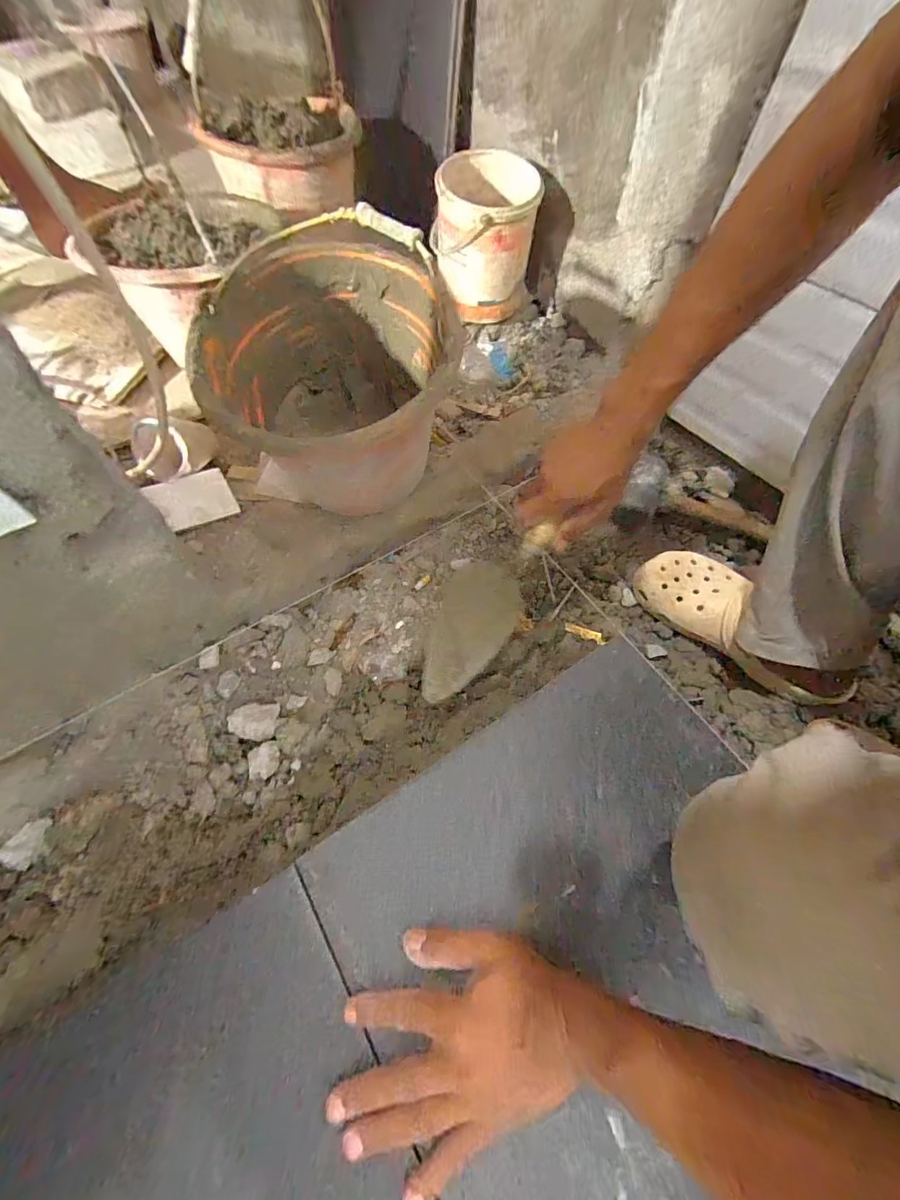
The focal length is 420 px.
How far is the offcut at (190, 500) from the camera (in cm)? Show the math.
Edges: (150, 503), (226, 480)
Actual span ~ 10.3 cm
Apparent span = sqrt((226 - 150)**2 + (503 - 480)**2) = 79 px
Depth = focal length * actual span / apparent span = 420 * 10.3 / 79 = 54.8 cm
